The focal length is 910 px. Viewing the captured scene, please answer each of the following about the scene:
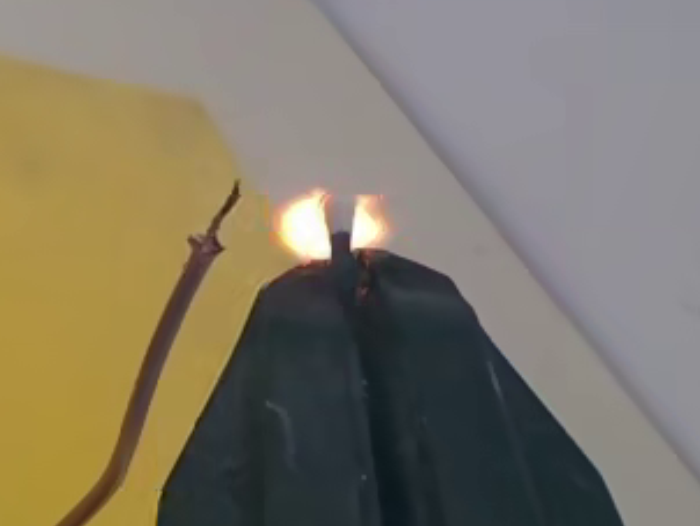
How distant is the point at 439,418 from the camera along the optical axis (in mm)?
70

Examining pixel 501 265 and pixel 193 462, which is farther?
pixel 501 265

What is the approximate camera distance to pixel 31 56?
47.2 centimetres

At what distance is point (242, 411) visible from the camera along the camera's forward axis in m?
0.070

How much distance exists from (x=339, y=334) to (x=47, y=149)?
35.7 centimetres

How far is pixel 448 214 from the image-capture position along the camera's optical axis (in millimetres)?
663

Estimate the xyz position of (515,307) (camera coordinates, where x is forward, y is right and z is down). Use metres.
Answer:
(0.622, 0.110, 0.028)

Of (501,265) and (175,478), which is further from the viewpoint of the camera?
(501,265)

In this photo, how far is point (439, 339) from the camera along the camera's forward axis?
0.080 meters

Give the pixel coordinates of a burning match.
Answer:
(327,230)

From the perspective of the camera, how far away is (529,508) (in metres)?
0.066

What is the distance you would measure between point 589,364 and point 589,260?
0.264 feet

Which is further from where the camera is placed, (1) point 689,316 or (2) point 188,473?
(1) point 689,316

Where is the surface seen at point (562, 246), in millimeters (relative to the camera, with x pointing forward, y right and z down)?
(680, 154, -13)

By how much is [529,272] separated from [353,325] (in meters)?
0.625

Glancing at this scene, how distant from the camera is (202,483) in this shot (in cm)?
6.6

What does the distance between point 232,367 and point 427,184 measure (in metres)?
0.618

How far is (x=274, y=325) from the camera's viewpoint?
79 mm
